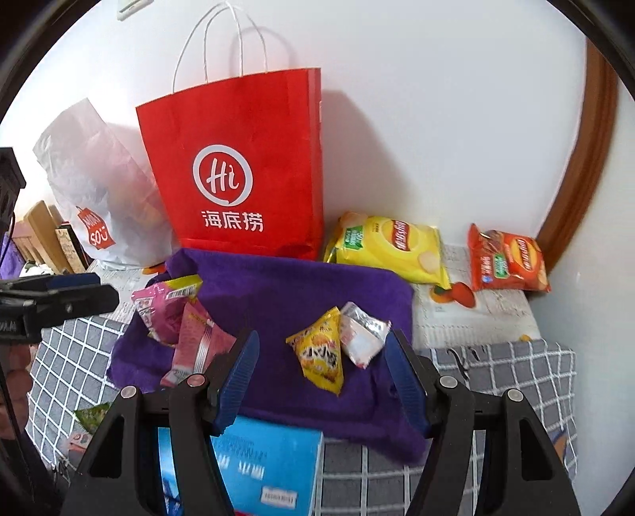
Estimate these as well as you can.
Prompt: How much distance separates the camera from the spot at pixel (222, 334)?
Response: 0.246 m

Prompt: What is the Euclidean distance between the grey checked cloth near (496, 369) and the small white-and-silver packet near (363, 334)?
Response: 0.186 m

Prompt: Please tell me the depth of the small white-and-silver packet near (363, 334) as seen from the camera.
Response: 0.262 m

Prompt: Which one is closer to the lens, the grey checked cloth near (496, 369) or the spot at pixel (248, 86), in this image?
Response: the spot at pixel (248, 86)

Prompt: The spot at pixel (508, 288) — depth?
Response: 0.336 m

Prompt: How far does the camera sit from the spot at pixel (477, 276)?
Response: 0.339 m

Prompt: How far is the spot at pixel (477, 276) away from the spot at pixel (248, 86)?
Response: 0.404 m

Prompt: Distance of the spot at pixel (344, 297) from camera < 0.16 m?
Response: no

